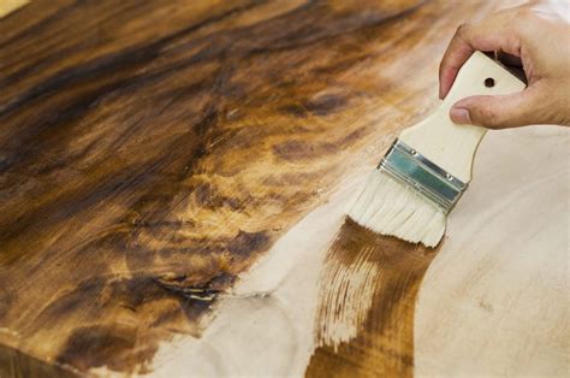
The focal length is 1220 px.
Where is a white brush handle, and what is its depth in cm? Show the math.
Pixel: (451, 134)
Opposite edges: (432, 160), (496, 63)
Apparent size = √((496 - 432)² + (160 - 63)²) = 116 px
Real size ≈ 7.8 cm
Depth = focal length · real size / apparent size = 1220 · 7.8 / 116 = 82.0 cm
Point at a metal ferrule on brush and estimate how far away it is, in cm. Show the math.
Pixel: (422, 176)
Opposite edges: (386, 153), (458, 199)
Apparent size = √((458 - 386)² + (199 - 153)²) = 85 px
Real size ≈ 5.7 cm
Depth = focal length · real size / apparent size = 1220 · 5.7 / 85 = 81.8 cm
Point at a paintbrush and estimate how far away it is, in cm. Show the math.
Pixel: (429, 163)
Opposite edges: (381, 232), (497, 61)
Apparent size = √((497 - 381)² + (232 - 61)²) = 207 px
Real size ≈ 13.8 cm
Depth = focal length · real size / apparent size = 1220 · 13.8 / 207 = 81.3 cm
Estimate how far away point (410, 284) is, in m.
0.79
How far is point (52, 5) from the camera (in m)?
1.00
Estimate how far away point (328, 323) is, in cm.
76.1
